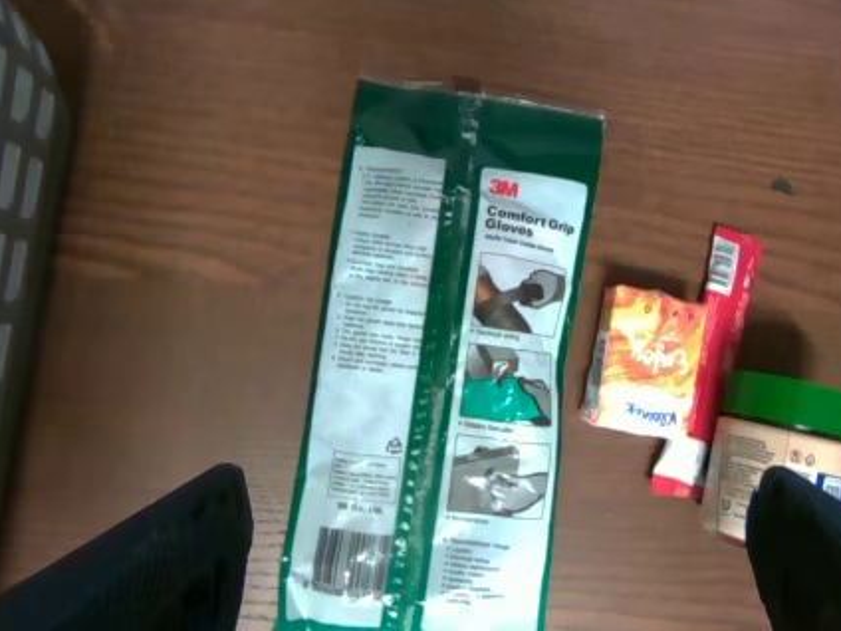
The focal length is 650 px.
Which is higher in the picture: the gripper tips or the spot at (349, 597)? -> The gripper tips are higher in the picture.
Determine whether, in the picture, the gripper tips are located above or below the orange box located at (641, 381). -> The gripper tips appear below the orange box located at (641, 381) in the picture.
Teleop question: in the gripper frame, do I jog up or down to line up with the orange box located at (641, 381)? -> Move the gripper down.
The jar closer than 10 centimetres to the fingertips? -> No
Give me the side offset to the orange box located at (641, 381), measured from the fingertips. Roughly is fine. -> Close to 8 centimetres right.
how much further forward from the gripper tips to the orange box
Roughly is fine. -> Close to 21 centimetres.
